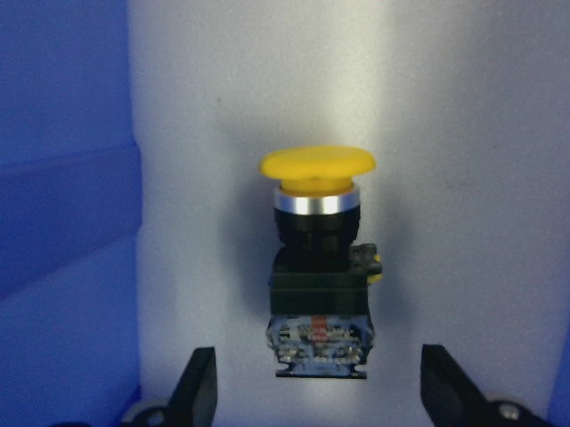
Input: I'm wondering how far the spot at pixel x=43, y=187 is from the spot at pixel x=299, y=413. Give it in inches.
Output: About 5.5 in
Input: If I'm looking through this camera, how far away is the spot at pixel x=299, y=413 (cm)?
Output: About 18.4 cm
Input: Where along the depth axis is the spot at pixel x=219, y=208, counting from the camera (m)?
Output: About 0.166 m
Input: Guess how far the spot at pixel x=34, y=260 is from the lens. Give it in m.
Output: About 0.110 m
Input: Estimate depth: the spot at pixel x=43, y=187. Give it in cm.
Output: About 11.1 cm
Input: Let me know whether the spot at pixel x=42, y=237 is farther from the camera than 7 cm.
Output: Yep
